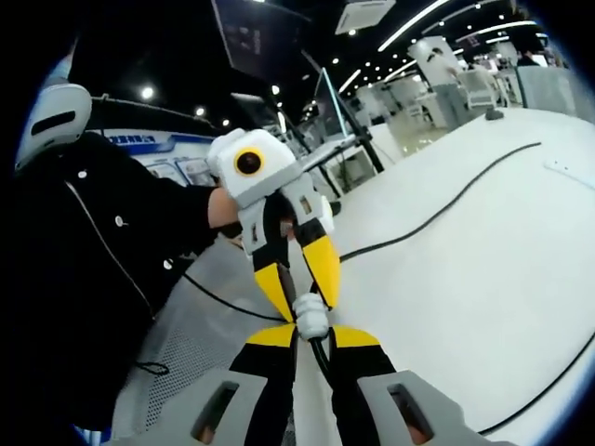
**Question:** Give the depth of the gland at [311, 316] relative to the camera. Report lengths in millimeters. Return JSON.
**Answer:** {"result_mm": 109}

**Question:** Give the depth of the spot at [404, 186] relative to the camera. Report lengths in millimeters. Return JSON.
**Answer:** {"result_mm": 430}

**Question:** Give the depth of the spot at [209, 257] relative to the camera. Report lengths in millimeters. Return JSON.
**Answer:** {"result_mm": 309}

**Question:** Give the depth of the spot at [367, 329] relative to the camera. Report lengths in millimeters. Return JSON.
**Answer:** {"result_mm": 202}

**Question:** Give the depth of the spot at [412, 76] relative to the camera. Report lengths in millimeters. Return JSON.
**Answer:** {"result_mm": 3090}

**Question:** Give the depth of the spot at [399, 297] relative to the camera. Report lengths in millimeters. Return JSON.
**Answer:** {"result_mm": 213}

